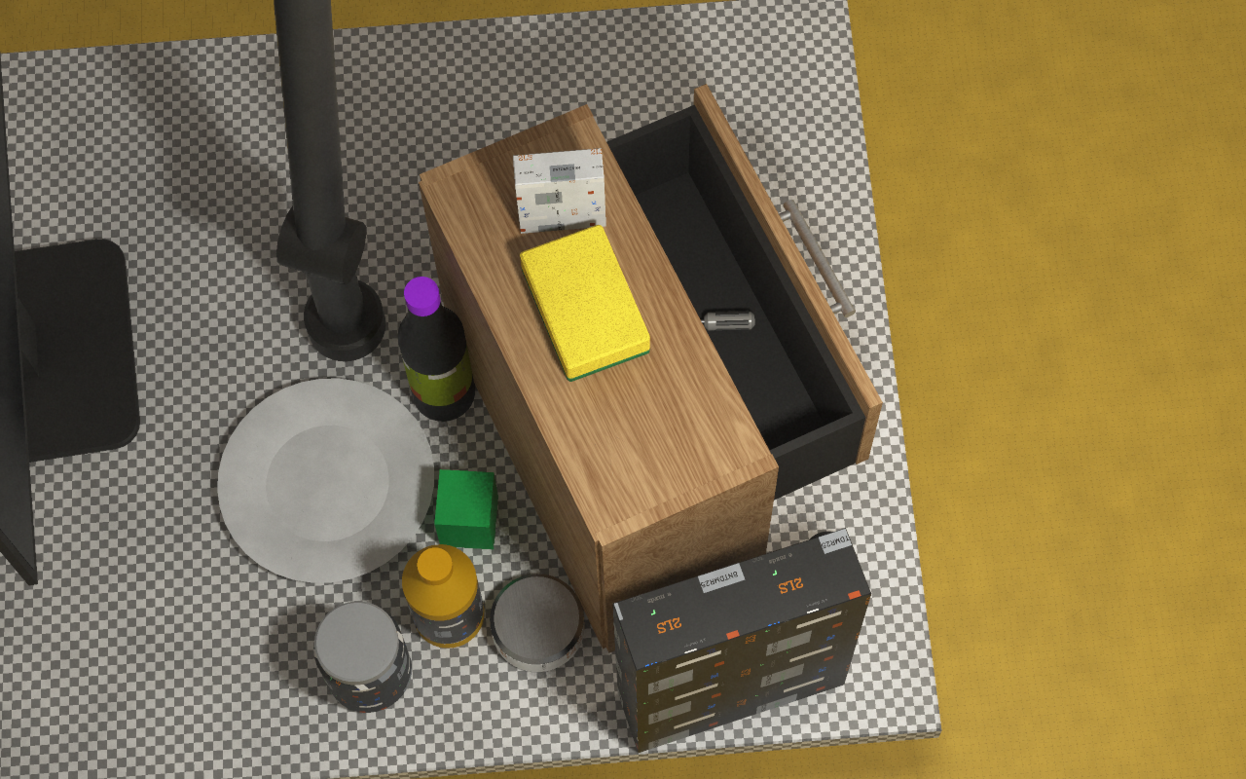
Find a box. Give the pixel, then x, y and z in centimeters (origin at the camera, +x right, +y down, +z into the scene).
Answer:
[739, 639], at (9.2, 19.7, 183.4)

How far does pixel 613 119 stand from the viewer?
232.3 cm

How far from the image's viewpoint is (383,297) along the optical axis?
2253mm

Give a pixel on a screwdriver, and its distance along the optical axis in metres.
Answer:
[729, 320], 2.041 metres

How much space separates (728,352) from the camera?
2047 mm

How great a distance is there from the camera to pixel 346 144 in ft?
7.597

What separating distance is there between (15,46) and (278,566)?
48.35 inches

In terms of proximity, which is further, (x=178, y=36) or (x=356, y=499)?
(x=178, y=36)

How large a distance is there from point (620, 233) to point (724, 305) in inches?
6.82

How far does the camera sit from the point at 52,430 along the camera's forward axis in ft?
7.199

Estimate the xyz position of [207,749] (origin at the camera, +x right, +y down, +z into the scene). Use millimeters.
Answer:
(-374, 324, 2089)

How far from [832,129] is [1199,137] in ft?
2.883

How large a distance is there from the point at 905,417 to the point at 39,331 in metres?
1.114

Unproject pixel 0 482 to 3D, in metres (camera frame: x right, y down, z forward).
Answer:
(-0.519, 0.078, 1.937)

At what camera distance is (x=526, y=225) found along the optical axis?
6.283 ft

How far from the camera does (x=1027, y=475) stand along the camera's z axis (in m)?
2.837

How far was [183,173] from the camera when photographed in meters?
2.306

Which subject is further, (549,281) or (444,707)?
(444,707)

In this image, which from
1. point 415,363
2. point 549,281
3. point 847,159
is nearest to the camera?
point 549,281
